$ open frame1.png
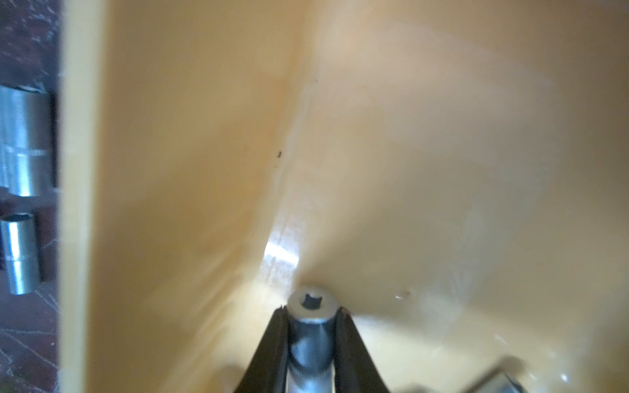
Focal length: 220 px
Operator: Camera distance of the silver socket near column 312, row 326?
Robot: 0.081 m
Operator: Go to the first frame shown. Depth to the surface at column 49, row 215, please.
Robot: 0.125 m
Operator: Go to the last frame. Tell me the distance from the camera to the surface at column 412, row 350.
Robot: 0.101 m
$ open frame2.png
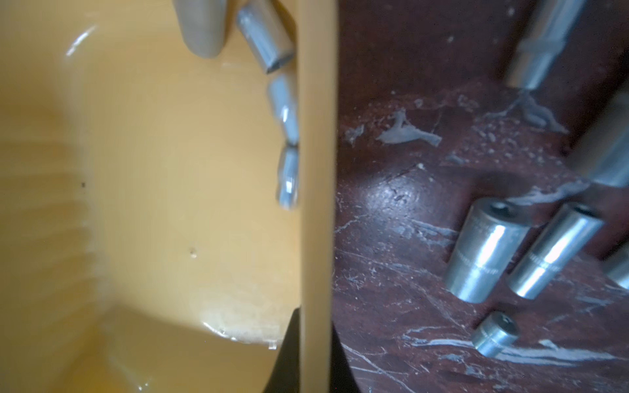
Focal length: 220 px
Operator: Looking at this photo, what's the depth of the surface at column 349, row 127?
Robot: 0.106 m
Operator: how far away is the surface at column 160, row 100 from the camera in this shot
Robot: 0.110 m
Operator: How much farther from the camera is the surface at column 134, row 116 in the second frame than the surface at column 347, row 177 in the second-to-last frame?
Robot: 0.027 m
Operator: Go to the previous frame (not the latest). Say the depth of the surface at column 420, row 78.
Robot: 0.076 m
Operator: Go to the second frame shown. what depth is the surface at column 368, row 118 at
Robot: 0.101 m
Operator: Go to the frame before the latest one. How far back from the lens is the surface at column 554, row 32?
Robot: 0.067 m
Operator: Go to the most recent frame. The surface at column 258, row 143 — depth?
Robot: 0.106 m
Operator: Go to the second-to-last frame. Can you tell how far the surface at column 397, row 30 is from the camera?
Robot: 0.073 m
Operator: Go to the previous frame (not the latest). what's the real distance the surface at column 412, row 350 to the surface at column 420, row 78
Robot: 0.107 m
